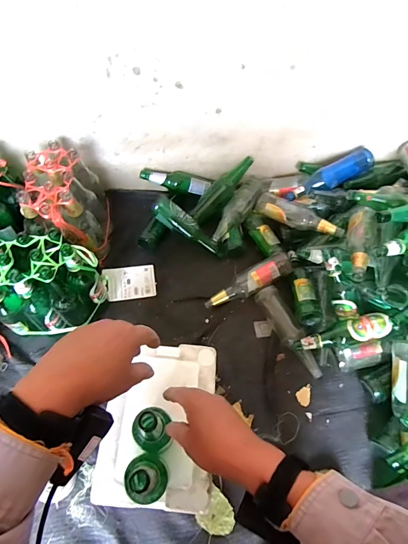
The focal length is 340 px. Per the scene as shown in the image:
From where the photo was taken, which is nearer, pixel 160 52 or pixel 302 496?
pixel 302 496

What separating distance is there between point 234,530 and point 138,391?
0.347 m

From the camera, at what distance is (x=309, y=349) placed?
0.873 m

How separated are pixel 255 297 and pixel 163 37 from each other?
26.62 inches

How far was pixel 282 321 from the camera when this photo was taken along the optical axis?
3.018 feet

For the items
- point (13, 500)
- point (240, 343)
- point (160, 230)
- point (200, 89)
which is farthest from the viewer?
point (160, 230)

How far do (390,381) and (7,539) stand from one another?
825mm

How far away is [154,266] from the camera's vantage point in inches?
39.99

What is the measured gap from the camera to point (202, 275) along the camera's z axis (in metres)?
1.022

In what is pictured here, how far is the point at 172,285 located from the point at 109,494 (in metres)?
0.531

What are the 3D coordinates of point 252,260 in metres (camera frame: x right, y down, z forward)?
(0.148, -0.038, 1.046)

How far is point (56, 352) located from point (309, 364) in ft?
2.313

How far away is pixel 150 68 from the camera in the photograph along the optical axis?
78.1 cm

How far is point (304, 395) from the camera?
87.4 centimetres

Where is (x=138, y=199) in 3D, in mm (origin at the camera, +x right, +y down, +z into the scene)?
(-213, -238, 1080)

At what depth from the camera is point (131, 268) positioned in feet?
3.310

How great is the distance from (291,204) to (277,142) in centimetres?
19.7

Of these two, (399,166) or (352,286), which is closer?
(352,286)

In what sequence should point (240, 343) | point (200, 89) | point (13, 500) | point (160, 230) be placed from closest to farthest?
point (13, 500) < point (200, 89) < point (240, 343) < point (160, 230)

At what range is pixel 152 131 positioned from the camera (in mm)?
935

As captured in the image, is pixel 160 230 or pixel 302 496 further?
pixel 160 230

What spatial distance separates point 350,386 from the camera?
889 mm

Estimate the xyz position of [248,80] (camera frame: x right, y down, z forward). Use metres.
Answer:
(0.108, -0.472, 0.823)
